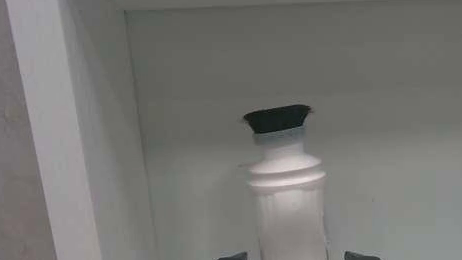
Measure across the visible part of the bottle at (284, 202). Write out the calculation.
True size: about 3.2 cm
Edges: (257, 205), (323, 200)
Size in the image = sqrt((323 - 257)^2 + (205 - 200)^2) = 66 px
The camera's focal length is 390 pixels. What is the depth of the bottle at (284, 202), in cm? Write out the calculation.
Distance = focal length * true size / size in the image = 390 * 3.2 / 66 = 18.9 cm
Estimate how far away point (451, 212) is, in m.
0.259
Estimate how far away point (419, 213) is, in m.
0.257
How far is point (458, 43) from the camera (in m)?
0.239
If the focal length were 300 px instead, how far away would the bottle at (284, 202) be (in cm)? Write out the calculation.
Distance = focal length * true size / size in the image = 300 * 3.2 / 66 = 14.5 cm
